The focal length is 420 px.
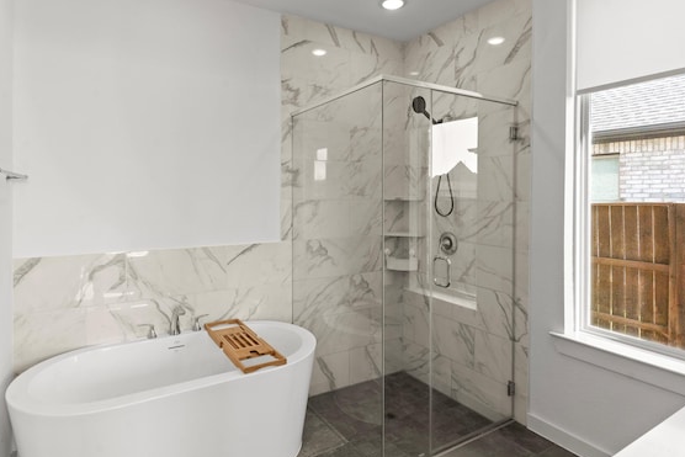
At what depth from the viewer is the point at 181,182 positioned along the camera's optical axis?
104 inches

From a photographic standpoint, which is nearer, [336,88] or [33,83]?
[33,83]

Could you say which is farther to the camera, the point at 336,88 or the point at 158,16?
the point at 336,88

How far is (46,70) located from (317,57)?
1692mm

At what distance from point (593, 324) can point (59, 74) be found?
3.31 meters

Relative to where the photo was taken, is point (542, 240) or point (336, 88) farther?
point (336, 88)

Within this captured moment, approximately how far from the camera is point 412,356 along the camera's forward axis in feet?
7.58

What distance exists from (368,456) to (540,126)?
2.14m

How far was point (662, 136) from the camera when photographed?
207cm

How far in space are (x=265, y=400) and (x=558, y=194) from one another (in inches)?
77.8

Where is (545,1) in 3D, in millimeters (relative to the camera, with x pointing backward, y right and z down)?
(-2486, 1187, -1328)

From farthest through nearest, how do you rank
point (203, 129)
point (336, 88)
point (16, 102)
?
1. point (336, 88)
2. point (203, 129)
3. point (16, 102)

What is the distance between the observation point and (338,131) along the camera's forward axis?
254 centimetres

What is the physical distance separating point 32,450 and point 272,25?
274 centimetres

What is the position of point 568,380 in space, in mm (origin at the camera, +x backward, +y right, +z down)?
(-2407, 1291, 867)

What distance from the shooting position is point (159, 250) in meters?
2.57

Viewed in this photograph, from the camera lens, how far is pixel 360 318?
2.41 metres

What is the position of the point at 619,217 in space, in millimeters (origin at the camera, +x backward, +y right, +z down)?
(-2259, 1476, -59)

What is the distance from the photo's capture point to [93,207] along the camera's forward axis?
7.85 feet

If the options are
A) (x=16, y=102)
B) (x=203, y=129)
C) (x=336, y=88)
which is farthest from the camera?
(x=336, y=88)

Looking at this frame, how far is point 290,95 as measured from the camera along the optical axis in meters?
2.98

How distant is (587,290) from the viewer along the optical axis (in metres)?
2.44

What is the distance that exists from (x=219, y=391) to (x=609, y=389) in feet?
6.55
